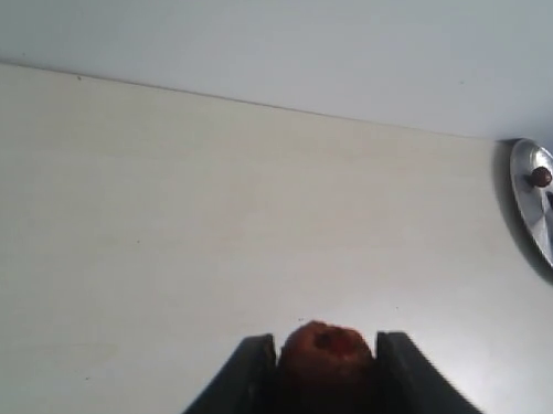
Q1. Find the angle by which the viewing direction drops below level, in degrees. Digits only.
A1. 44

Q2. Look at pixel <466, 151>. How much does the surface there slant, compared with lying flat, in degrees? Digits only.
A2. 0

